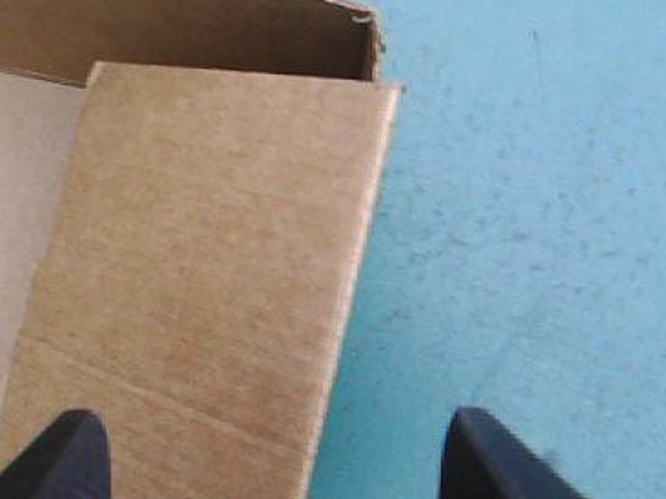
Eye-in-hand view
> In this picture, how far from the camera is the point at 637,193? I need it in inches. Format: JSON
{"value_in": 12.0}
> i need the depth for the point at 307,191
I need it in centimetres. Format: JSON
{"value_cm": 19.1}
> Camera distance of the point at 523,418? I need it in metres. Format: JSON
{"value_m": 0.300}
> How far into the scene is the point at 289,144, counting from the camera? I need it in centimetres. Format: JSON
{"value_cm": 19.6}
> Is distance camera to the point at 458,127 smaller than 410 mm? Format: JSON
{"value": true}
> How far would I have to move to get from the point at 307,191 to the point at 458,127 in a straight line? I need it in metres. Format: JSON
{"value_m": 0.127}
